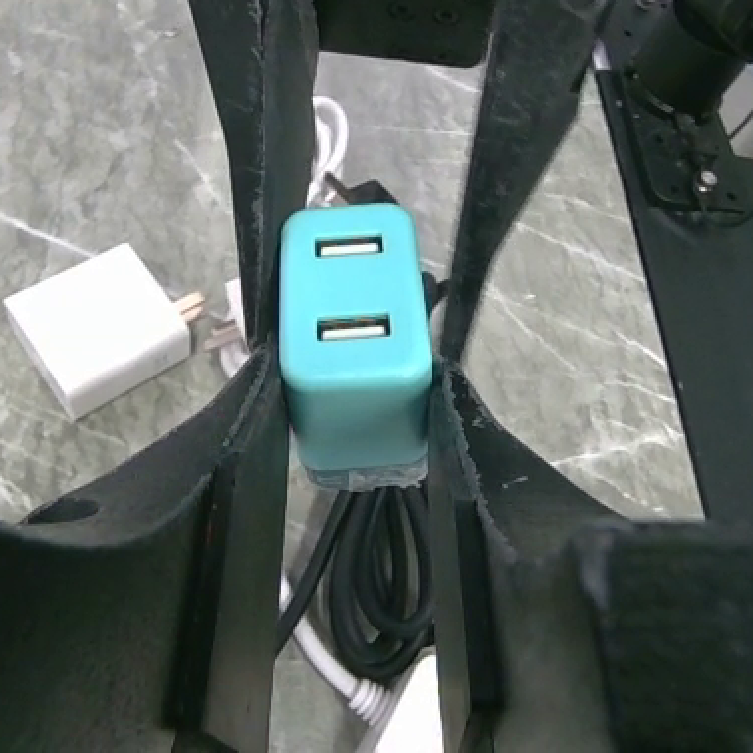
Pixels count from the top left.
Not the length, the width: how wide is the white adapter at column 102, row 329? Measure in m. A rough figure will do.
0.06 m
